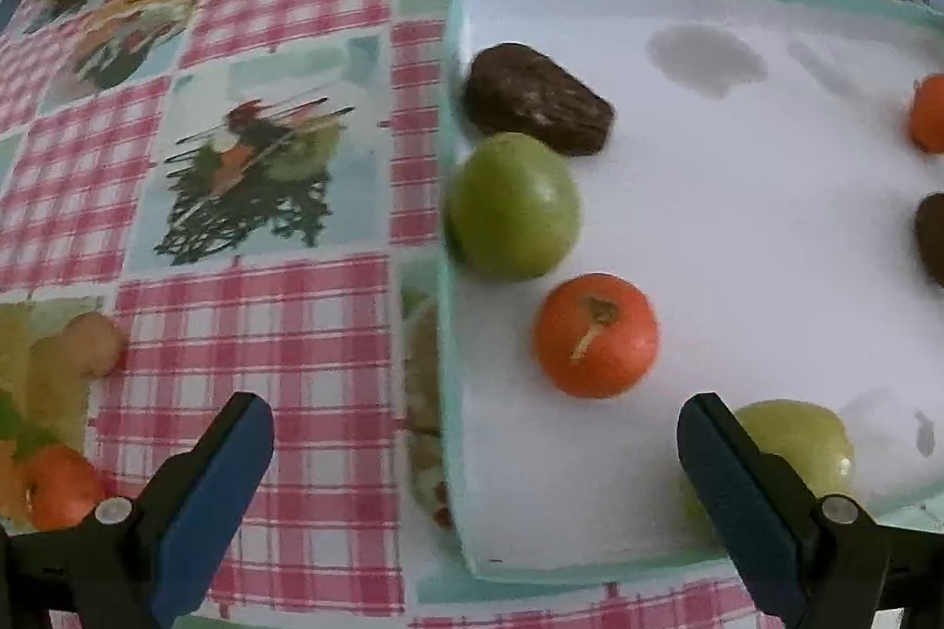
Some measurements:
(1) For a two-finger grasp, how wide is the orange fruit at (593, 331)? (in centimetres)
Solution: Just about 3.4 centimetres.
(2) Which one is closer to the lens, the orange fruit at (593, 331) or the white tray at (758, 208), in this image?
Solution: The nearer one is the orange fruit.
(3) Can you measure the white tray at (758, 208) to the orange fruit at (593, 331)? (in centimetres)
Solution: I'd say 9.6 centimetres.
